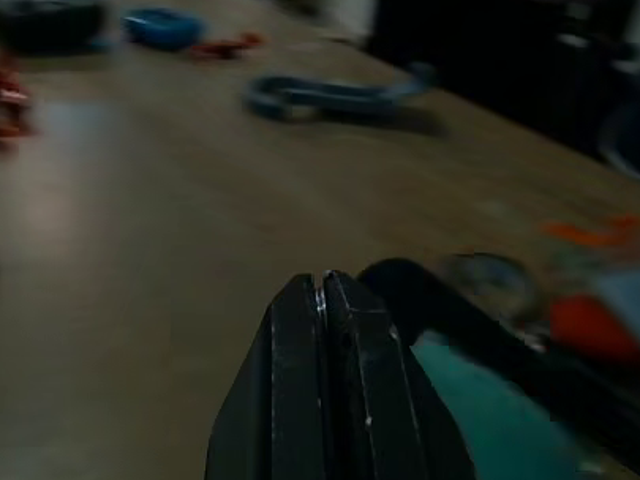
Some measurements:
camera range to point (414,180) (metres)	0.39
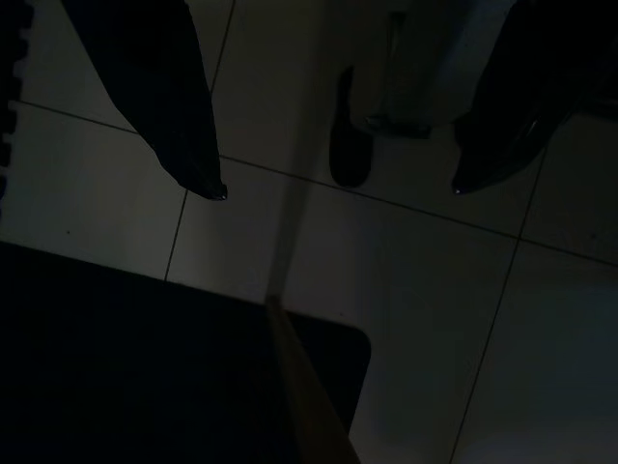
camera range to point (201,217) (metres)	0.64
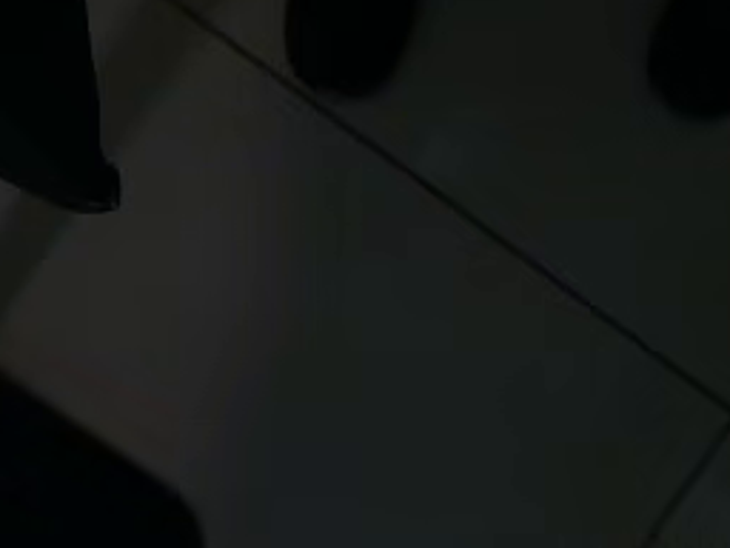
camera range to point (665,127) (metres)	0.64
